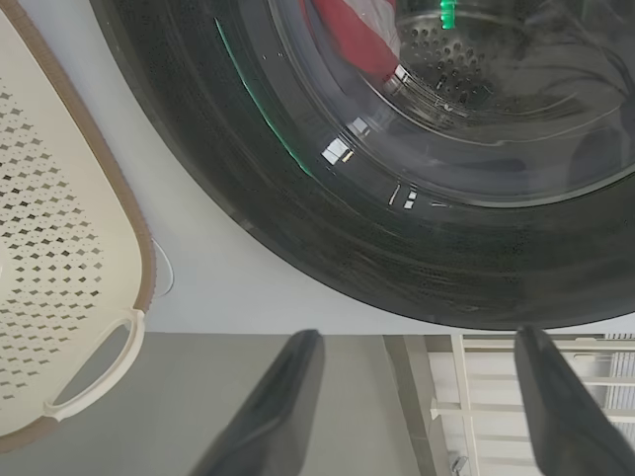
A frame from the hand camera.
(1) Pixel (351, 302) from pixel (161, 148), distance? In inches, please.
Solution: about 7.9 inches
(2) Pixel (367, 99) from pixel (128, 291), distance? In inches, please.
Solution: about 10.9 inches
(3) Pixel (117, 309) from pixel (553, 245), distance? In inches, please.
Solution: about 15.3 inches
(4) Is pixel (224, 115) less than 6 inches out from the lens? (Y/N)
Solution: N
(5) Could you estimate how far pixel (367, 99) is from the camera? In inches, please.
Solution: about 15.3 inches
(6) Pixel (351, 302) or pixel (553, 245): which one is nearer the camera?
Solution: pixel (553, 245)
